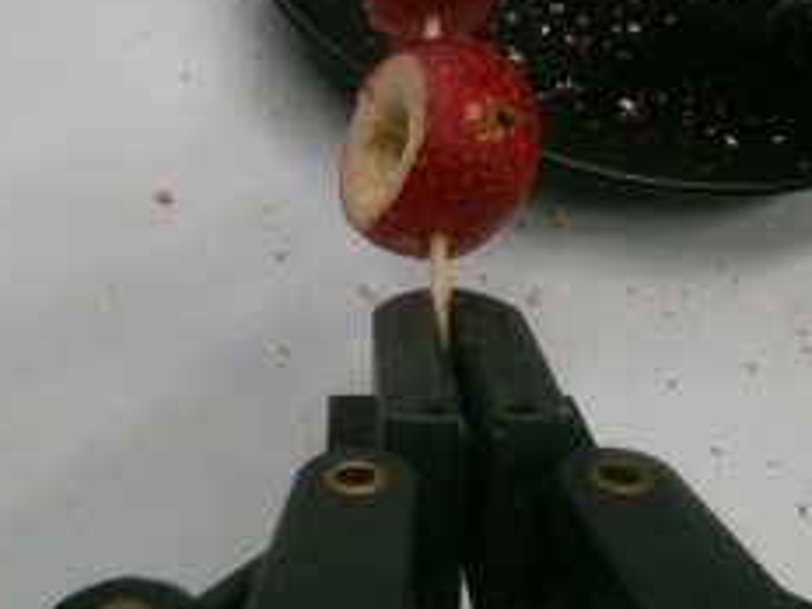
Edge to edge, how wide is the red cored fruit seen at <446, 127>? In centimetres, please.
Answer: The red cored fruit seen at <446, 127>: about 2.5 cm.
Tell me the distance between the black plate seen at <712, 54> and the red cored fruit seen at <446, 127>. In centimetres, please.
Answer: It comes to 19.6 cm.
